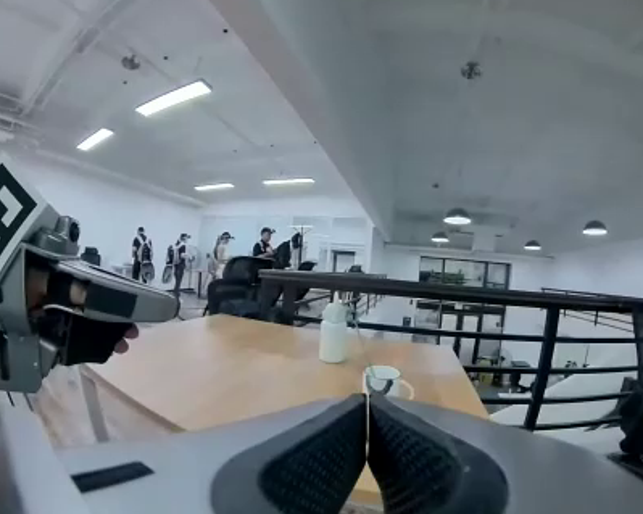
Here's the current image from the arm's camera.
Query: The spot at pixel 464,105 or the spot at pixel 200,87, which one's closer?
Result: Pretty sure it's the spot at pixel 200,87.
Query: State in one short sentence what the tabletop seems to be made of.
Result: The tabletop seems to be made of light-coloured wood.
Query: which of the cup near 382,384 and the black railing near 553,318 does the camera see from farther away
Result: The black railing, by depth.
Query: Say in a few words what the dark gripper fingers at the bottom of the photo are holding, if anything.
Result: Nothing; the fingers are closed together.
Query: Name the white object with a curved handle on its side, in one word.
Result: Mug
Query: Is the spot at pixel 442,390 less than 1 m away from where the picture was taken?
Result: Yep.
